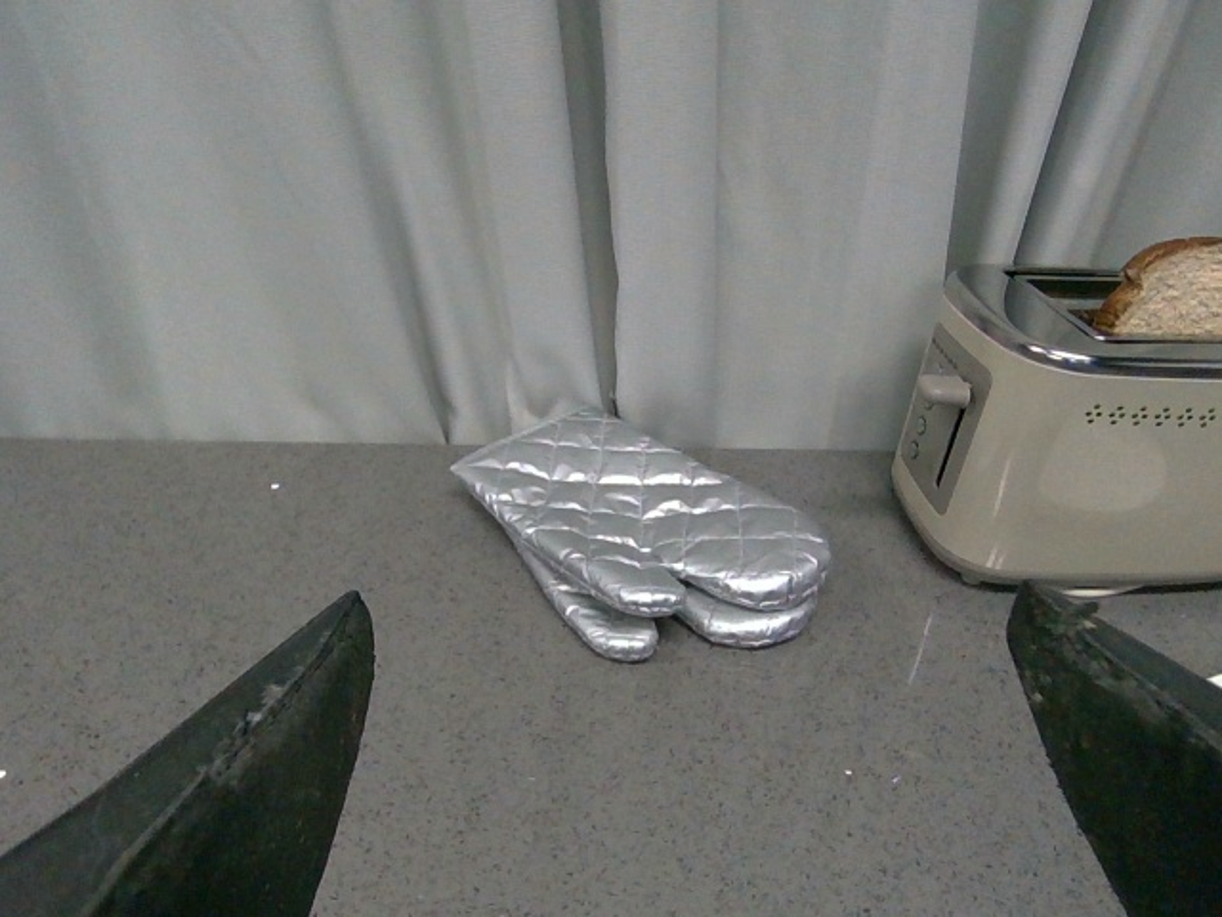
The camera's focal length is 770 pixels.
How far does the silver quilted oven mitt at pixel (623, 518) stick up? 51 millimeters
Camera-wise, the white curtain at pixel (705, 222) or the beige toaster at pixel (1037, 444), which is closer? The beige toaster
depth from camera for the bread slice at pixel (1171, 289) 463 millimeters
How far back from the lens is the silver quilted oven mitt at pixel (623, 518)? 545 millimeters
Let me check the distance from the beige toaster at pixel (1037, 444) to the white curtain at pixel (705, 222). 273 millimeters
